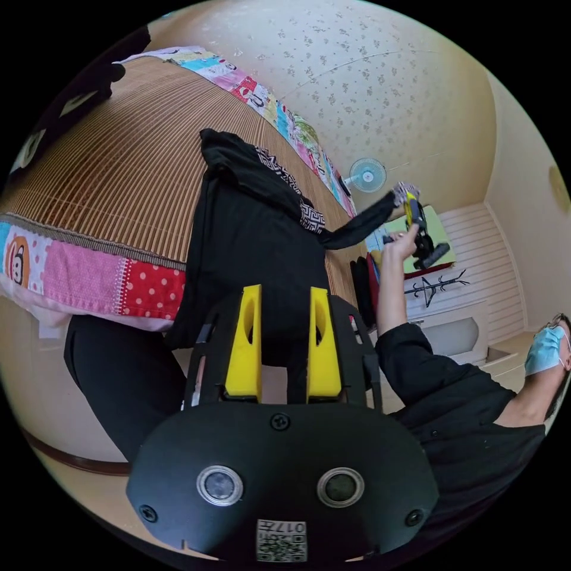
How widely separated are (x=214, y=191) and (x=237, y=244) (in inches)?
4.23

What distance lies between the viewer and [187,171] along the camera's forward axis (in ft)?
0.734

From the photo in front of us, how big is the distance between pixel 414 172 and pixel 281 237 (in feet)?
7.533

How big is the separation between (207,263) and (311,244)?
14.34 inches

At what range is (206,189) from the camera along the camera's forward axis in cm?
24.0

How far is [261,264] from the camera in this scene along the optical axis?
1.025 feet

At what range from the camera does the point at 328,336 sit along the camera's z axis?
0.084 metres

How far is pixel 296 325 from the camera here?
0.366 m

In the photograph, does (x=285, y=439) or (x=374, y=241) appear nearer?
(x=285, y=439)

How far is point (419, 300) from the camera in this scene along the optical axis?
198.7cm

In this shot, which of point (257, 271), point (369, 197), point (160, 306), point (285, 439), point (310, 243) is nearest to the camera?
point (285, 439)

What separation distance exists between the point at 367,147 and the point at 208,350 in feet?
6.746

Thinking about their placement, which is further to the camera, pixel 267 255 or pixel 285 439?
pixel 267 255

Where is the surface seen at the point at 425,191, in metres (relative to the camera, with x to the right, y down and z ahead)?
(1.935, -1.395, 1.649)

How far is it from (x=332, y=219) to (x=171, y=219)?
80.6cm

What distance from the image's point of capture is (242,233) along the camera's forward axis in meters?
0.292

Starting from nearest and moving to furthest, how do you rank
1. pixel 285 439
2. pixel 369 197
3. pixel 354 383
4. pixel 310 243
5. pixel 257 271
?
1. pixel 285 439
2. pixel 354 383
3. pixel 257 271
4. pixel 310 243
5. pixel 369 197

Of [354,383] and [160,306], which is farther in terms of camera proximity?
[160,306]

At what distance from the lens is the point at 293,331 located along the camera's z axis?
0.361m

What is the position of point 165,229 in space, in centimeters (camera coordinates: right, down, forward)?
(-17.2, -8.3, 18.5)

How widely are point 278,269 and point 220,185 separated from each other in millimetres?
208

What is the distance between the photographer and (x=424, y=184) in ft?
5.048

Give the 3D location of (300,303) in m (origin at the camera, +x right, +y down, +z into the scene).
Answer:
(0.024, 0.029, 0.379)
